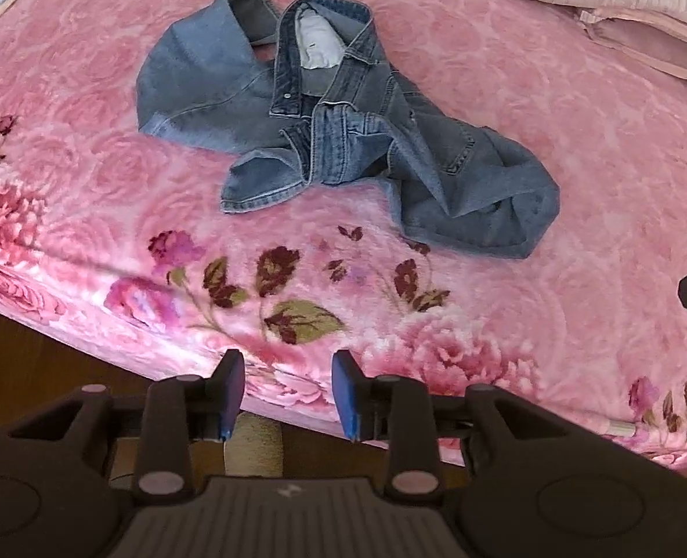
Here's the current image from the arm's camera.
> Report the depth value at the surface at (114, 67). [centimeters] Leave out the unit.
53.1
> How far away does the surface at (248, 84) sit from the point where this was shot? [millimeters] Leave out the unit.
548
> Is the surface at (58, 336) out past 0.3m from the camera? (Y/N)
Y.
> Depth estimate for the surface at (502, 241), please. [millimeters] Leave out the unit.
487
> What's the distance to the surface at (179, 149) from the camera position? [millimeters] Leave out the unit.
486
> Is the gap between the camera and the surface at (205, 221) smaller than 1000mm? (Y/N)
Y.
